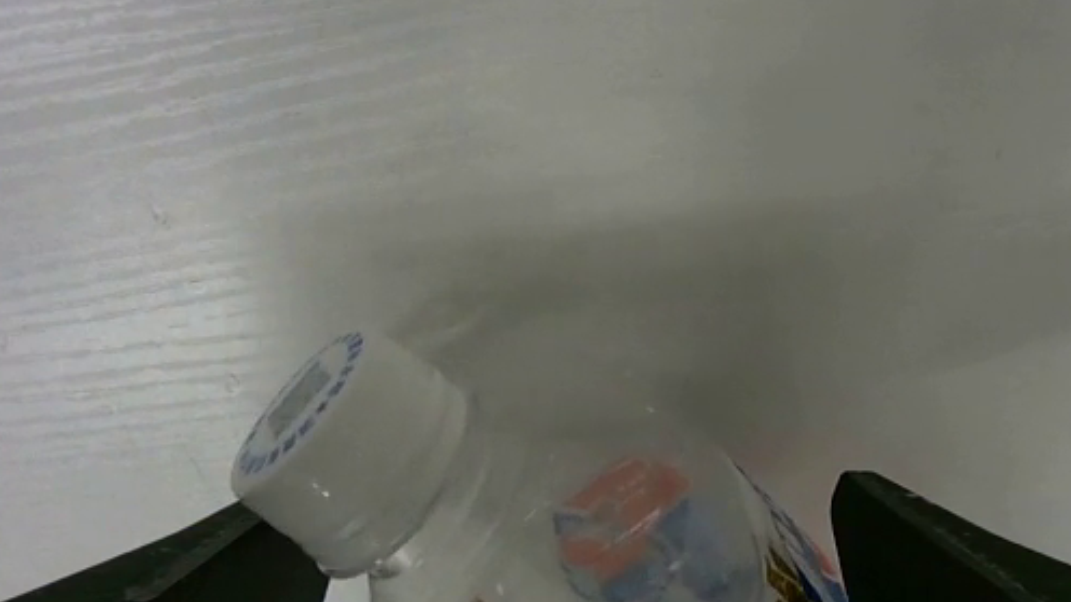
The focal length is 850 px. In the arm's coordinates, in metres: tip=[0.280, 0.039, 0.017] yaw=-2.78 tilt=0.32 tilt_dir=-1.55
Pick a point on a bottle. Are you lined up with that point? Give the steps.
Bottle: at (581, 592)
Going straight down, the gripper lands at: (582, 486)
Error right in the image ≈ -0.004 m
Error up in the image ≈ 0.010 m (measured in the arm's xy plane; from this camera angle, the point appears below the landing spot)
Image right, in the arm's axes = (cos(yaw), sin(yaw)) = (cos(-2.78), sin(-2.78)) = (-0.935, -0.354)
Image up, in the arm's axes = (-sin(yaw), cos(yaw)) = (0.354, -0.935)
Move = error right · image right + error up · image up = -0.004 · (-0.935, -0.354) + 0.010 · (0.354, -0.935) = (0.007, -0.008) m
Target = tip + move = (0.280, 0.039) + (0.007, -0.008) = (0.287, 0.031) m
Length of the move = √(0.007² + (-0.008)²) = 0.011 m
Lined up (within 0.02 m)? 0.011 < 0.02, so yes
